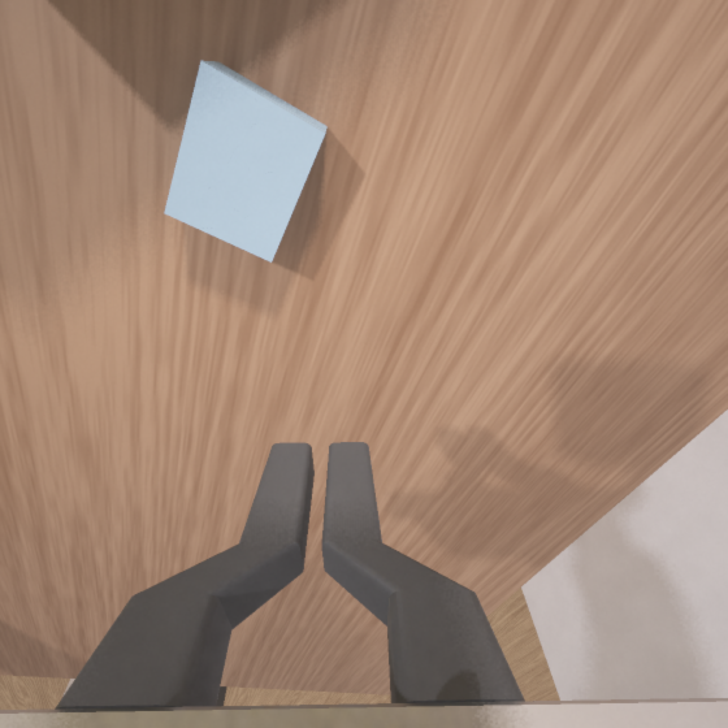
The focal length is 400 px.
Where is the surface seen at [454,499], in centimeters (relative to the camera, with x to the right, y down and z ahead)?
(5.7, 8.5, 25.2)

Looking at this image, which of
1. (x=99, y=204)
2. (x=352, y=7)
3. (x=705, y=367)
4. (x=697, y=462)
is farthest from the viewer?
(x=697, y=462)

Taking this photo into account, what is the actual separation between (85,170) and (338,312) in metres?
0.099

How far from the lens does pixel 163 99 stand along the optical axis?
0.403 ft

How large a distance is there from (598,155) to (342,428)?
0.517 feet

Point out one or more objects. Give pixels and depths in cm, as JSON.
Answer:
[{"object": "block", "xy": [241, 161], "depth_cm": 11.8}]

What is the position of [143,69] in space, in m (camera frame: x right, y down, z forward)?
(-0.065, -0.087, 0.118)

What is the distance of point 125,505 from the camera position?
0.240 meters

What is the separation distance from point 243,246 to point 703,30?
153 millimetres

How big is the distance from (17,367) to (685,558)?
2.018 ft

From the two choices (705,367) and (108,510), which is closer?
(705,367)

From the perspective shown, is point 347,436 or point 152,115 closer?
point 152,115

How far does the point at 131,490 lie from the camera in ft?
0.763

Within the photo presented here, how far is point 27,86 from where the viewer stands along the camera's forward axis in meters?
0.119

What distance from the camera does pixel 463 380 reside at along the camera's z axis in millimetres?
195

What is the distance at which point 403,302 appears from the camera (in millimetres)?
168

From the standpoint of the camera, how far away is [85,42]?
11.4cm

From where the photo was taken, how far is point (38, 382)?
0.184 metres
